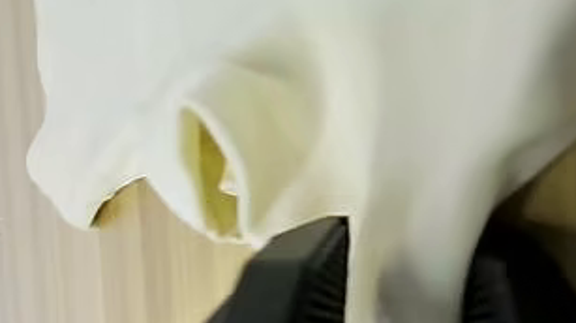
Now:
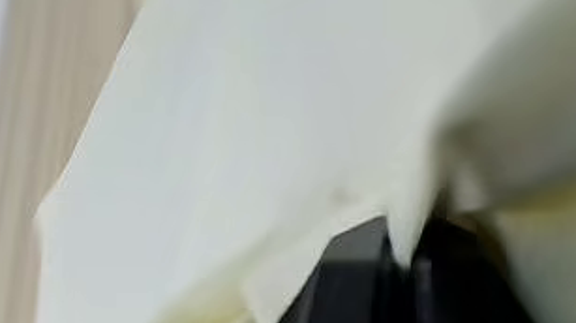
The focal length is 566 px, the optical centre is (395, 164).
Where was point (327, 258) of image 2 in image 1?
on the gripper
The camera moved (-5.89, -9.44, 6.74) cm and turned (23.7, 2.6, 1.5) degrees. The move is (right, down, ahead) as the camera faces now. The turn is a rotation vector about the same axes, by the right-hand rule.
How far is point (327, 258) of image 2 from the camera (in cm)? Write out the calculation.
Match in image 1: it moves with the camera, so can't triangulate
Estimated depth ≈ 7.8 cm
